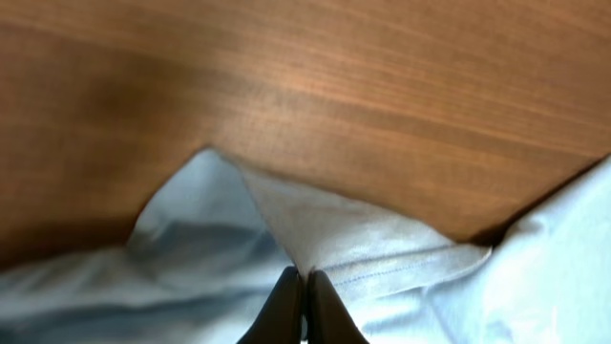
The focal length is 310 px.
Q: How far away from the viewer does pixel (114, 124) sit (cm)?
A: 13.2
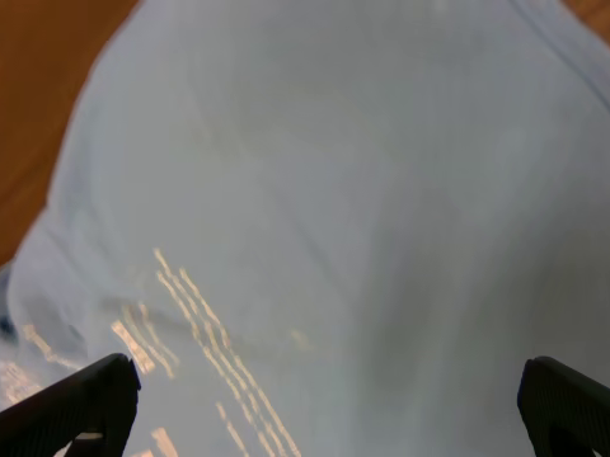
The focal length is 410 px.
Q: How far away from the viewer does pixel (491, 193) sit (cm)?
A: 18.9
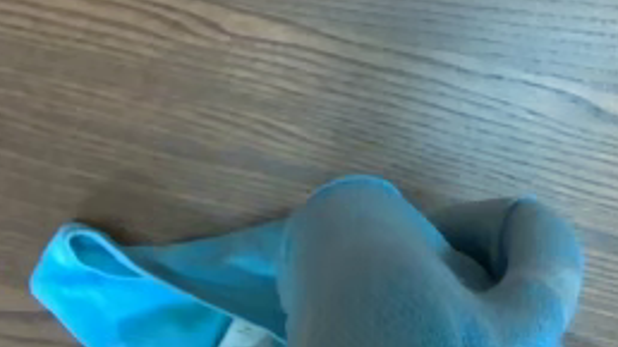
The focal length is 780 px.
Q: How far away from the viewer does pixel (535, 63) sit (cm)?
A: 39.0
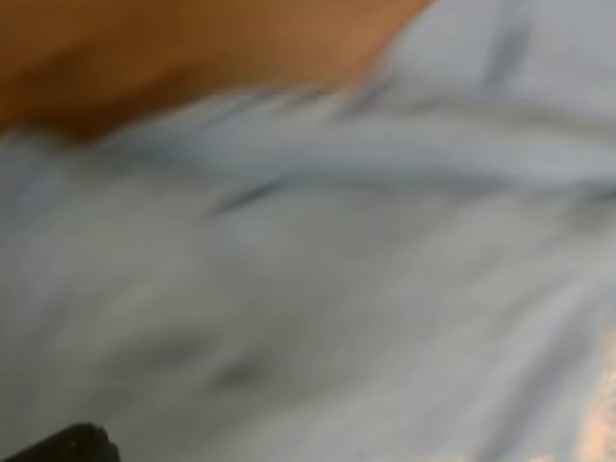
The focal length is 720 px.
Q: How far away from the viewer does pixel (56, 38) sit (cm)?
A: 23.5
